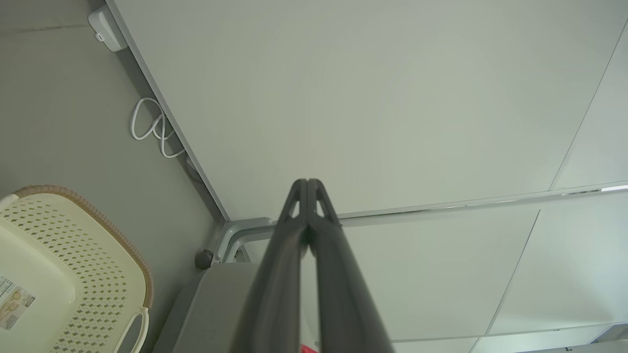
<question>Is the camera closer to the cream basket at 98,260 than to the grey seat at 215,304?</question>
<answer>Yes.</answer>
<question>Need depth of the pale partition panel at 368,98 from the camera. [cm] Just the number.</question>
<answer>64.1</answer>
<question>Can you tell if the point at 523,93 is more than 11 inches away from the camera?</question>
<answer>Yes.</answer>
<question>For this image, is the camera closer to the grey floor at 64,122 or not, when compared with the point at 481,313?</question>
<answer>Yes.</answer>
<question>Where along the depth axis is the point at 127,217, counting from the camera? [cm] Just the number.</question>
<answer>57.6</answer>
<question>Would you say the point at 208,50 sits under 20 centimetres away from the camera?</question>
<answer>No.</answer>
